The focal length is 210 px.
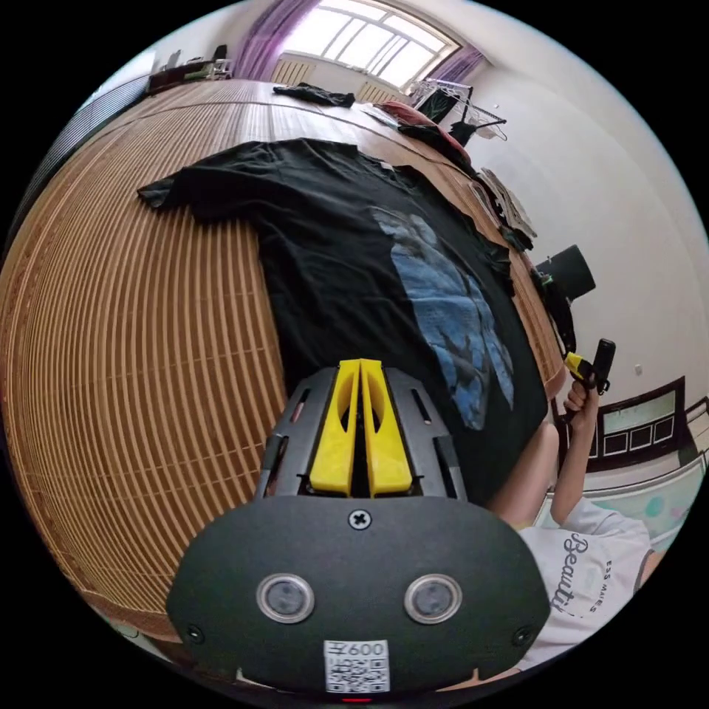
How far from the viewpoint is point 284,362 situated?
231mm

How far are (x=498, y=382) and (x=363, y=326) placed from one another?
0.370 metres

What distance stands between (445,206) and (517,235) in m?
0.722

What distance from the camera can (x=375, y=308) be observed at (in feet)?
1.014

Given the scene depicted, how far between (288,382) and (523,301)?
97.1 cm

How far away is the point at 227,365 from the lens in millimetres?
198

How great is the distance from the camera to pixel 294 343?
0.237 metres

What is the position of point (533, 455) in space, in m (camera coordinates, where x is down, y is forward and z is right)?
(0.317, 0.515, 0.592)

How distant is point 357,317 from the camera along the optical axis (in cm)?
29.0

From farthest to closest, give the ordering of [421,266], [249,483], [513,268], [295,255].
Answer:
[513,268] > [421,266] > [295,255] > [249,483]

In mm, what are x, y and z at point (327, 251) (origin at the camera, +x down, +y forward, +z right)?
(-172, 296, -51)

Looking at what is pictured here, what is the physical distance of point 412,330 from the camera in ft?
1.087

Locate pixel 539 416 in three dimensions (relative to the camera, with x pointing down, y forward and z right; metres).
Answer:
(0.193, 0.553, 0.633)

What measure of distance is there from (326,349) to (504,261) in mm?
877

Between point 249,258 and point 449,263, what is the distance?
0.447 meters

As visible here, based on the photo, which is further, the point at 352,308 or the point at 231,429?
the point at 352,308

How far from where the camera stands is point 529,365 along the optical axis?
0.586 meters

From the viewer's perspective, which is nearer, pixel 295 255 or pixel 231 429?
pixel 231 429

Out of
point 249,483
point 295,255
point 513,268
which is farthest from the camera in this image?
point 513,268

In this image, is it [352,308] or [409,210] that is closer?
[352,308]

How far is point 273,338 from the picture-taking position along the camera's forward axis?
233mm

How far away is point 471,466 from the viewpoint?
32.3cm

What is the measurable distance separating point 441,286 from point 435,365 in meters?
0.188
